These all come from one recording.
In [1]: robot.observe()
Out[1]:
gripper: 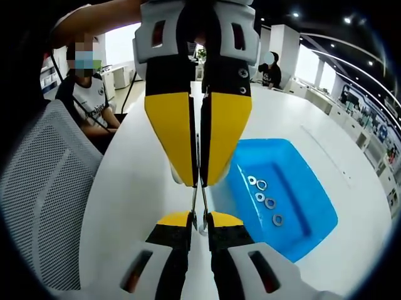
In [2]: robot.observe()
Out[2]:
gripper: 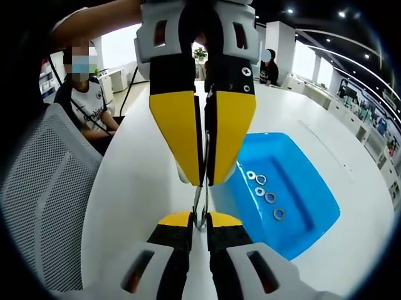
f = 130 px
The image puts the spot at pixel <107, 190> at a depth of 6.4 inches.
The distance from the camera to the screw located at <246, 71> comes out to 2.2 inches.
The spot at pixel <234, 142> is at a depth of 2.4 inches.
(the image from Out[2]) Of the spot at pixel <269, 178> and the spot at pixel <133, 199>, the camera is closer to the spot at pixel <133, 199>.
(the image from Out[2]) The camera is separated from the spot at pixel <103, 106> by 24.3 inches.
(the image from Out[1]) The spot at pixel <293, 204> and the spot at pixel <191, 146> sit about 7.6 inches from each other.
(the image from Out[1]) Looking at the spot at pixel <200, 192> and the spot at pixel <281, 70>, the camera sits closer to the spot at pixel <200, 192>.
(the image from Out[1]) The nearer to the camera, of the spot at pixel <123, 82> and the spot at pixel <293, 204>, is the spot at pixel <293, 204>.
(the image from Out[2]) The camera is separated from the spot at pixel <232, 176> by 6.6 inches.
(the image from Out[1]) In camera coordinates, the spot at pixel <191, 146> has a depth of 2.4 inches.
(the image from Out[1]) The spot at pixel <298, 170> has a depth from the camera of 6.6 inches.
